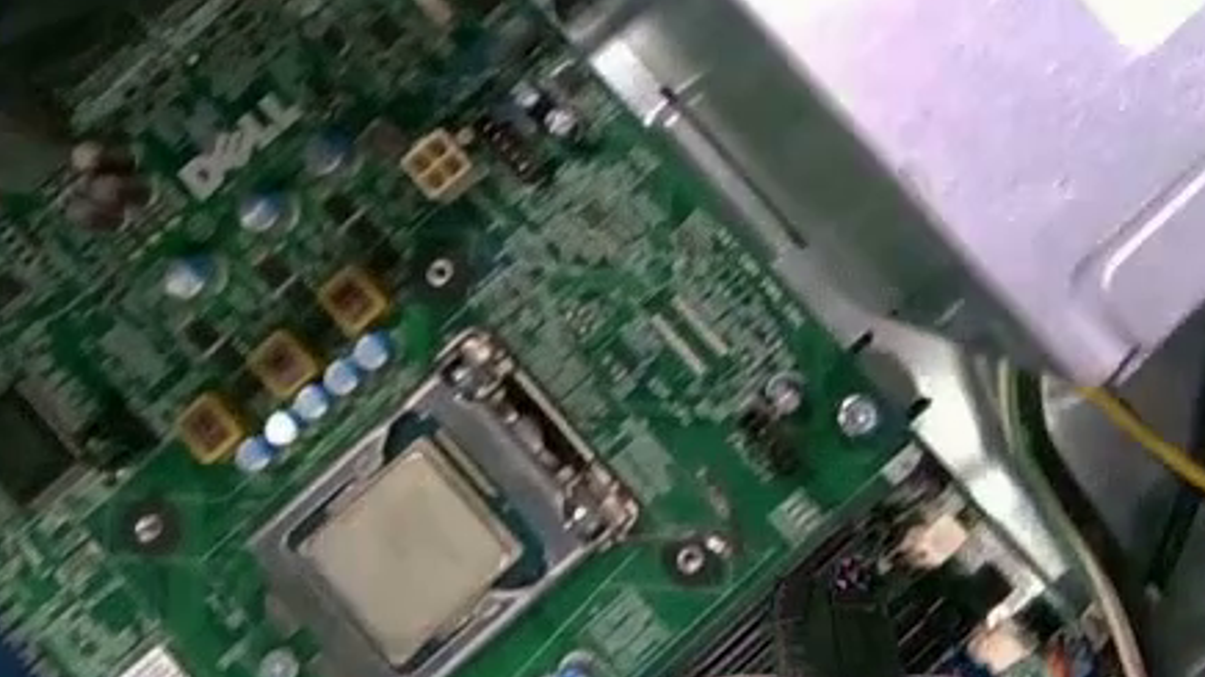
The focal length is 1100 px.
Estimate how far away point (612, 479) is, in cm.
21.2
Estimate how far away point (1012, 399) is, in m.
0.209
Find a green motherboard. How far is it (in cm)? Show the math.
Position in the image: (368, 413)
Edges: (31, 666), (651, 137)
Size in pixels = sqrt((651 - 31)**2 + (666 - 137)**2) = 815 px
True size ~ 15.9 cm
Distance from the camera = focal length * true size / size in pixels = 1100 * 15.9 / 815 = 21.5 cm
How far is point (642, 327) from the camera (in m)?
0.218
